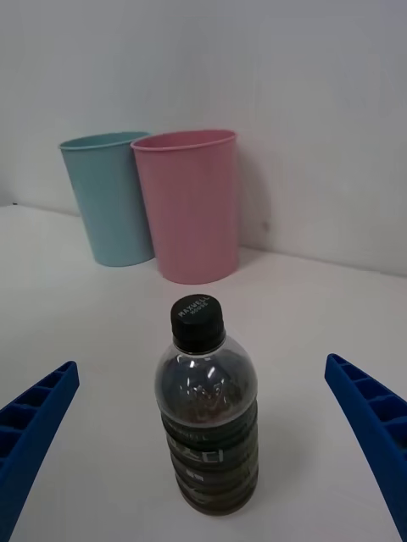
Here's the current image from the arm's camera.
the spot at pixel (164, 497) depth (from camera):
271 mm
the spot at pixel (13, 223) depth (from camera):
921 mm
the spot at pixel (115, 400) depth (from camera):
362 mm
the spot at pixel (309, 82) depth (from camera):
466 mm
